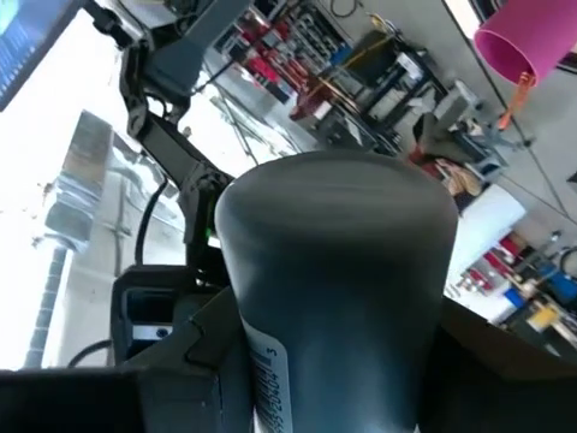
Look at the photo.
> The surface at (379, 36) — depth?
A: 4.06 m
B: 2.86 m
A
> The surface at (334, 218) — depth?
A: 0.14 m
B: 0.07 m
B
> The surface at (78, 243) — depth?
A: 2.64 m
B: 1.36 m
A
